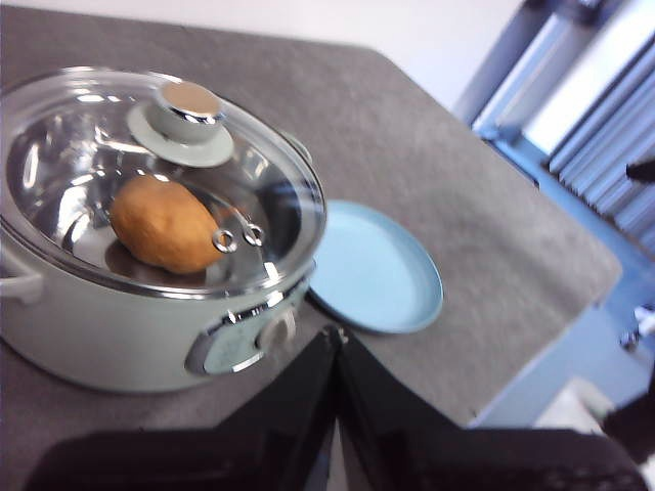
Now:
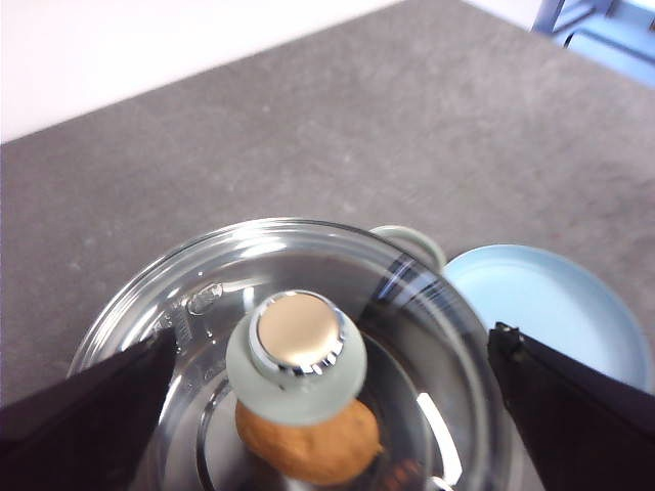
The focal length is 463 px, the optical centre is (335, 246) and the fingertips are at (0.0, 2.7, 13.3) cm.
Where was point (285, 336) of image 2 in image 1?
[180, 100]
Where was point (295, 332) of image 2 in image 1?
[188, 101]
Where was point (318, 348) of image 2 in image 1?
[199, 113]
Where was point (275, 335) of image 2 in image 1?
[174, 97]
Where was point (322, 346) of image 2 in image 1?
[205, 114]
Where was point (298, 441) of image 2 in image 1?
[159, 219]
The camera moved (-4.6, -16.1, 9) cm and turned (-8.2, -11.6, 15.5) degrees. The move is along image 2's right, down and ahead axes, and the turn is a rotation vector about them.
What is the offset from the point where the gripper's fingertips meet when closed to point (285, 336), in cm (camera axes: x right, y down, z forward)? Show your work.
Match in image 1: (180, 100)
Lens distortion: small
Without the rotation = (180, 100) rotated by (8.2, 11.6, -15.5) degrees = (232, 69)
Disparity in y = 69 − 336 = -267 px
Pixels from centre = 69 − 246 = -177 px
Depth = (focal length × move down − pixels from centre × move ahead) ÷ disparity = (463 × (-16.1) − (-177) × 9) ÷ (-267) = (-7454.3 − (-1593)) ÷ (-267) = -5861.3 ÷ (-267) = 22.0 cm
Right of the camera = (x − centre x) × depth ÷ focal length = (285 − 335) × 22.0 ÷ 463 = -2.4 cm
Down from the camera = (y − centre y) × depth ÷ focal length = (336 − 246) × 22.0 ÷ 463 = 4.3 cm
From the fingertips = (right, down, depth) − fingertips = (-2.4, 4.3, 22.0) − (0.0, 2.7, 13.3) = (-2.4, 1.6, 8.7) cm
If I closed now, would that point be between the fingertips? no
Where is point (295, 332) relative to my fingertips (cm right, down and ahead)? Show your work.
Match in image 1: (188, 101)
Lens distortion: small
Without the rotation = (188, 101) rotated by (8.2, 11.6, -15.5) degrees = (239, 68)
Disparity in y = 68 − 332 = -264 px
Pixels from centre = 68 − 246 = -178 px
Depth = (focal length × move down − pixels from centre × move ahead) ÷ disparity = (463 × (-16.1) − (-178) × 9) ÷ (-264) = (-7454.3 − (-1602)) ÷ (-264) = -5852.3 ÷ (-264) = 22.2 cm
Right of the camera = (x − centre x) × depth ÷ focal length = (295 − 335) × 22.2 ÷ 463 = -1.9 cm
Down from the camera = (y − centre y) × depth ÷ focal length = (332 − 246) × 22.2 ÷ 463 = 4.1 cm
From the fingertips = (right, down, depth) − fingertips = (-1.9, 4.1, 22.2) − (0.0, 2.7, 13.3) = (-1.9, 1.4, 8.9) cm
If I closed now, would that point be between the fingertips? no
